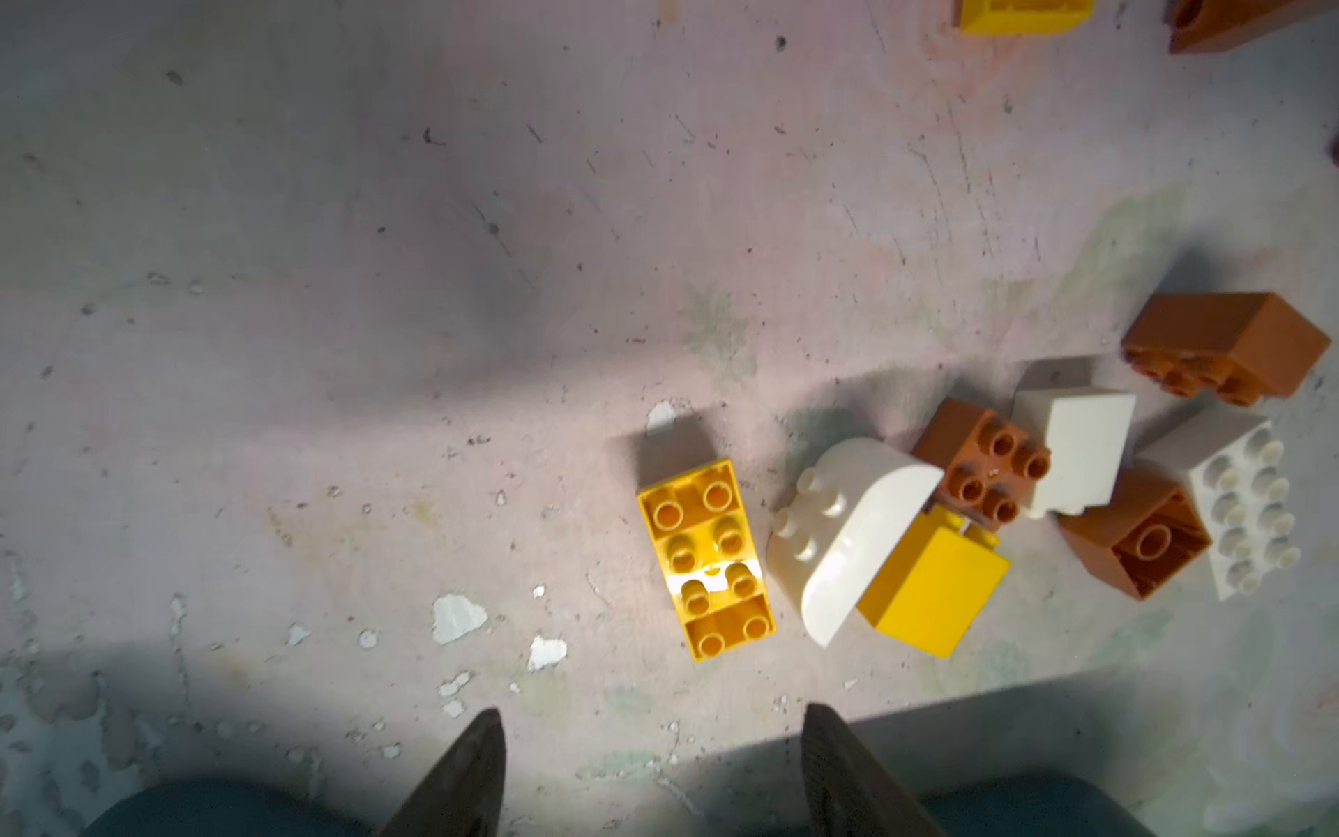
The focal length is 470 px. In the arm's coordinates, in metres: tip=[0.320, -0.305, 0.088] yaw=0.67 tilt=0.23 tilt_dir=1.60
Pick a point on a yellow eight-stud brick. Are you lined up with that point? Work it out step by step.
Yellow eight-stud brick: pixel (706, 562)
Where the gripper would land: (617, 541)
Gap right in the image ≈ 0.028 m
Gap up in the image ≈ 0.001 m
Image right, in the arm's axes = (cos(yaw), sin(yaw)) = (cos(0.67), sin(0.67)) = (0.784, 0.621)
Image up, in the arm's axes = (-sin(yaw), cos(yaw)) = (-0.621, 0.784)
Move = gap right · image right + gap up · image up = 0.028 · (0.784, 0.621) + 0.001 · (-0.621, 0.784) = (0.021, 0.018) m
Goal = tip + move = (0.320, -0.305) + (0.021, 0.018) = (0.341, -0.287) m
Distance to move = √(0.021² + 0.018²) = 0.028 m
Lined up (within 0.02 m)? 0.028 ≥ 0.02, so no
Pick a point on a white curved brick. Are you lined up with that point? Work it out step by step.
White curved brick: pixel (848, 536)
Where the gripper would land: (617, 541)
Gap right in the image ≈ 0.069 m
Gap up in the image ≈ 0.013 m
Image right, in the arm's axes = (cos(yaw), sin(yaw)) = (cos(0.67), sin(0.67)) = (0.784, 0.621)
Image up, in the arm's axes = (-sin(yaw), cos(yaw)) = (-0.621, 0.784)
Move = gap right · image right + gap up · image up = 0.069 · (0.784, 0.621) + 0.013 · (-0.621, 0.784) = (0.046, 0.053) m
Goal = tip + move = (0.320, -0.305) + (0.046, 0.053) = (0.366, -0.252) m
Distance to move = √(0.046² + 0.053²) = 0.070 m
Lined up (within 0.02 m)? 0.070 ≥ 0.02, so no
